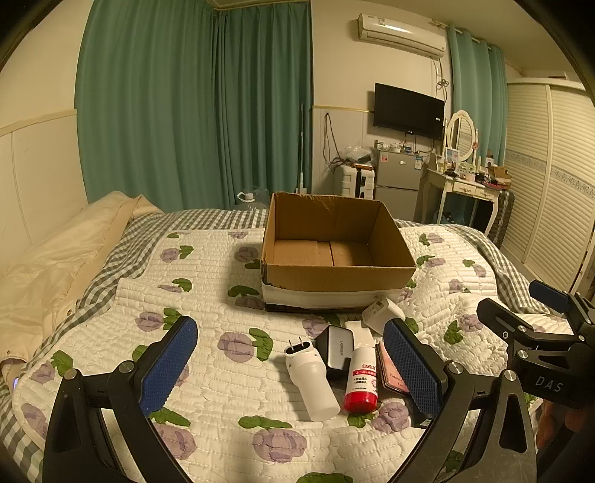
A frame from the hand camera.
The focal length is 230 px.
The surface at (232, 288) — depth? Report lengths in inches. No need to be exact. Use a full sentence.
Measured from the camera, the surface at (232, 288) is 15 in away.
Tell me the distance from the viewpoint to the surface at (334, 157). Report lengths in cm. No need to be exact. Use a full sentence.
Relative to the camera, the surface at (334, 157) sits at a depth of 200 cm.
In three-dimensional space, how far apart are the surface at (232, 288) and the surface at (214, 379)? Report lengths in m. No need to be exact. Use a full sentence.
The estimated distance from the surface at (214, 379) to the surface at (232, 288) is 0.18 m.
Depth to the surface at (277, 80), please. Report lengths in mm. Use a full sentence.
Looking through the camera, the surface at (277, 80) is about 1711 mm away.
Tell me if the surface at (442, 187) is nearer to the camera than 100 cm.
no
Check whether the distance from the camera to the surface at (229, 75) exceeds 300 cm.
no
